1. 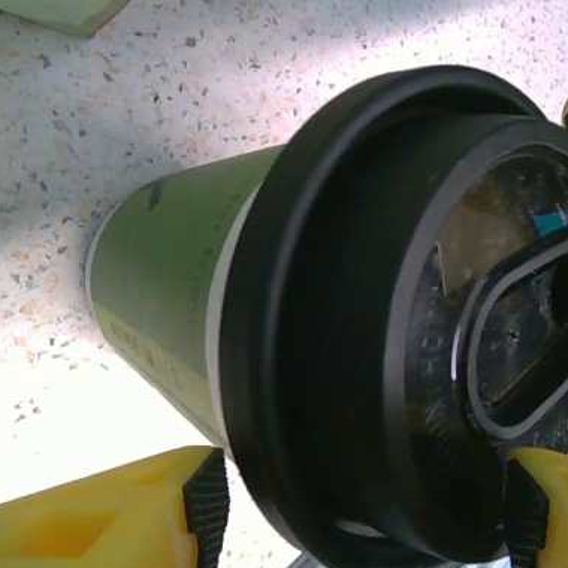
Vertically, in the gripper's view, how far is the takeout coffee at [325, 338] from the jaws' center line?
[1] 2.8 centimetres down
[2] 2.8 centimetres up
[2]

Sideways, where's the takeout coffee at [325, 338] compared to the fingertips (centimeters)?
0.5 centimetres to the left.

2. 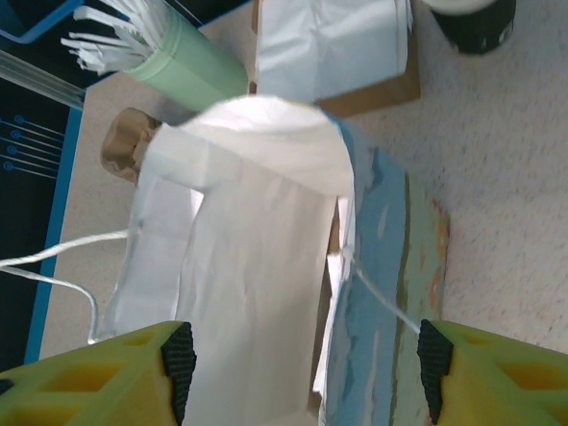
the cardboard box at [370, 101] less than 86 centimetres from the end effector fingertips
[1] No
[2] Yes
[2]

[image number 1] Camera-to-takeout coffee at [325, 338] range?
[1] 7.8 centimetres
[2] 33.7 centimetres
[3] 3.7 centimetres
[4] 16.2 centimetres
[1]

